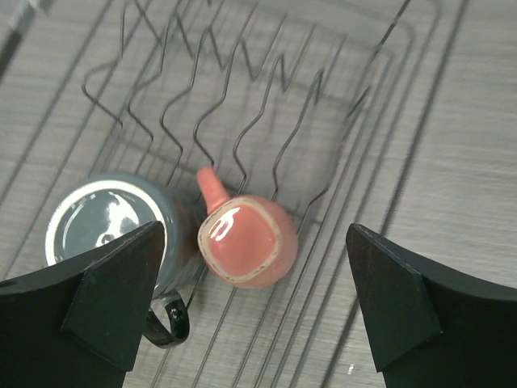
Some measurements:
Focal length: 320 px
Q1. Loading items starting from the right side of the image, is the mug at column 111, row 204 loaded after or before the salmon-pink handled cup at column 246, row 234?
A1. After.

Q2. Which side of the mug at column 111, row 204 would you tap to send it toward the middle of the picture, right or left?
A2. Left.

